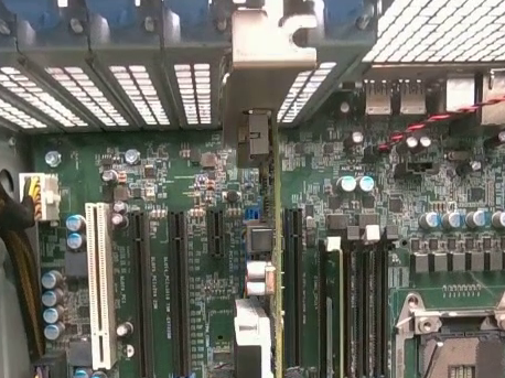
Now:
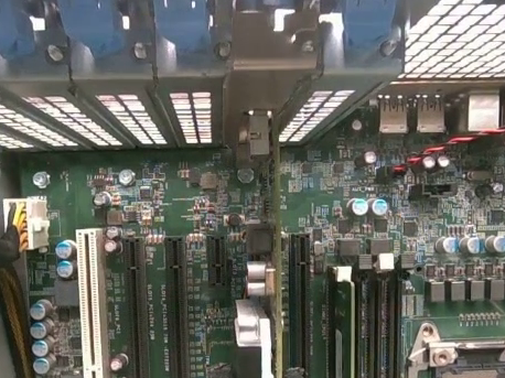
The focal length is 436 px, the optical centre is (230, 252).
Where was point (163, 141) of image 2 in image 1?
[167, 121]
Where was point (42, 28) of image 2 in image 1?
[65, 4]
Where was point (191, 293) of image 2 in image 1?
[191, 265]
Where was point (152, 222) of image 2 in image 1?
[156, 198]
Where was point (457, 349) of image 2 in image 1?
[440, 318]
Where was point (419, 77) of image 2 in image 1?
[400, 61]
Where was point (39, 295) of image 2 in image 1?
[49, 267]
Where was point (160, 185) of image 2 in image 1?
[163, 164]
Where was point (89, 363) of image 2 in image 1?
[97, 328]
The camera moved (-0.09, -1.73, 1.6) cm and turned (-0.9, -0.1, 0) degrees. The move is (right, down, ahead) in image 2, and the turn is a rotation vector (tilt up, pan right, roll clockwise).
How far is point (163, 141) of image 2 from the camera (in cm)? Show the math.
Same point in image 1: (167, 121)
Lens distortion: small
Without the rotation = (167, 121) rotated by (0.9, 0.1, 0) degrees = (167, 114)
Shift in y = 114 − 141 = -27 px
Pixels from centre = 114 − 252 = -138 px
Depth = (focal length × move down − pixels from centre × move ahead) ÷ shift = (436 × (-1.73) − (-138) × 1.6) ÷ (-27) = (-754.28 − (-220.8)) ÷ (-27) = -533.48 ÷ (-27) = 19.8 cm
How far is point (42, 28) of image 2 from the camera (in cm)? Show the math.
Same point in image 1: (65, 4)
Lens distortion: small
Without the rotation = (65, 4) rotated by (0.9, 0.1, 0) degrees = (64, -5)
Shift in y = -5 − 28 = -33 px
Pixels from centre = -5 − 252 = -257 px
Depth = (focal length × move down − pixels from centre × move ahead) ÷ shift = (436 × (-1.73) − (-257) × 1.6) ÷ (-33) = (-754.28 − (-411.2)) ÷ (-33) = -343.08 ÷ (-33) = 10.4 cm
